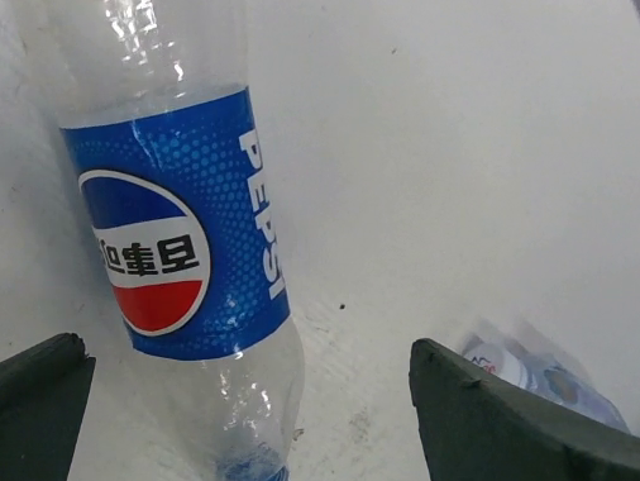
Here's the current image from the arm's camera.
Input: Does the width of the blue label fall short of 4 cm? Answer yes or no.
Output: no
Input: In which direction, left or right, would the bottle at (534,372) need to slide to be horizontally centred in this wrist-camera image?
Output: left
Input: In which horizontal direction must the blue label be translated to be centred in the frame?
Output: right
Input: is the blue label closer to the camera than the bottle or farther? one word please
Output: closer
Input: With the blue label as the fixed target, is the bottle moved down or up in the image?
Output: up
